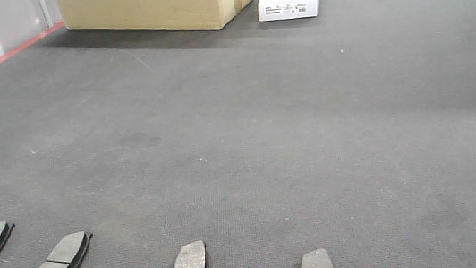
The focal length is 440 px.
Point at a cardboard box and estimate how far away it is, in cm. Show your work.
Location: (85, 12)
Edges: (62, 12), (238, 12)
Size in pixels = 238 - 62 = 176 px
Physical size ~ 46.0 cm
Distance = focal length * physical size / size in pixels = 440 * 46.0 / 176 = 115.0 cm
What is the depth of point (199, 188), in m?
0.569
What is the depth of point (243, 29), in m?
1.039
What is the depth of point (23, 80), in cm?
95.3
